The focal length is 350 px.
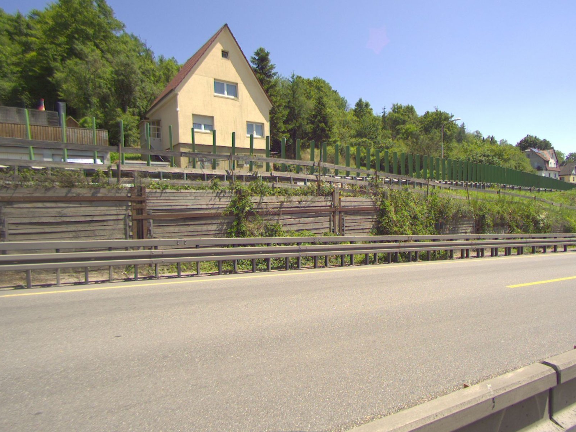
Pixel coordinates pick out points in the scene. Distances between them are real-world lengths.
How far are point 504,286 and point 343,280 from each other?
11.6 ft

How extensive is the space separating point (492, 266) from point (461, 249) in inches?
131

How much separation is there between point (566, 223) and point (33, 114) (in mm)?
31450

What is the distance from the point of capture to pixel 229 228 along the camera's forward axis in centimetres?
1043

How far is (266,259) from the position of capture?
1002 centimetres

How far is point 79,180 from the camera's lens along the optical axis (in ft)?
29.3

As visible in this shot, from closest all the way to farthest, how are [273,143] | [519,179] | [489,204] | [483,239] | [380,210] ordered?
1. [380,210]
2. [483,239]
3. [489,204]
4. [519,179]
5. [273,143]

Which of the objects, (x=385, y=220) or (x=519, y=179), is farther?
(x=519, y=179)

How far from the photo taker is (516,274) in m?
9.27

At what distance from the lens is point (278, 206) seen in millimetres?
11350

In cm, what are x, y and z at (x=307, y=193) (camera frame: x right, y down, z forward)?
(67, -75, 1203)

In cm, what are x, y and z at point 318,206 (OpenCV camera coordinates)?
(106, -33, 1207)

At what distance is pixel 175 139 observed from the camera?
25.0m

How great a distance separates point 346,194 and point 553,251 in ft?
35.3

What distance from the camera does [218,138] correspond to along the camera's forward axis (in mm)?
26616

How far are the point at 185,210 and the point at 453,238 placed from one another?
12.1m

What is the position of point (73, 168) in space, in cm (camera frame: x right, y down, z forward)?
(-518, -111, 873)

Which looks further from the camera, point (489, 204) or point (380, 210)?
point (489, 204)

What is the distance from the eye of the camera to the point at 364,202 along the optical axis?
1318 centimetres

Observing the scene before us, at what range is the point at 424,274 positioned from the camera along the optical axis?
9.05m

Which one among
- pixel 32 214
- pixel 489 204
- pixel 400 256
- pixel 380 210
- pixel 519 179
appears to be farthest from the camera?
pixel 519 179

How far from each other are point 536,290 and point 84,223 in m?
10.4

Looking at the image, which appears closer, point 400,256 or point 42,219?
point 42,219
